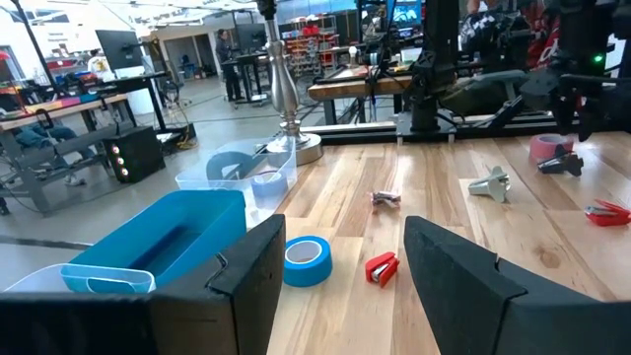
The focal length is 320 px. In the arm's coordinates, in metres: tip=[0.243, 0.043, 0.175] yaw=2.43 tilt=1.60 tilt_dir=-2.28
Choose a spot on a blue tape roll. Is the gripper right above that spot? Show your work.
Blue tape roll: at (308, 249)
Where the gripper would land: below the image
Gap right in the image ≈ -0.041 m
Gap up in the image ≈ 0.236 m
Image right, in the arm's axes = (cos(yaw), sin(yaw)) = (cos(2.43), sin(2.43)) = (-0.757, 0.653)
Image up, in the arm's axes = (-sin(yaw), cos(yaw)) = (-0.653, -0.757)
Move = gap right × image right + gap up × image up = -0.041 × (-0.757, 0.653) + 0.236 × (-0.653, -0.757) = (-0.123, -0.205) m
New position = tip + move = (0.243, 0.043) + (-0.123, -0.205) = (0.120, -0.162) m
Distance to move = √((-0.123)² + (-0.205)²) = 0.239 m
Lined up (within 0.02 m)? 0.239 ≥ 0.02, so no
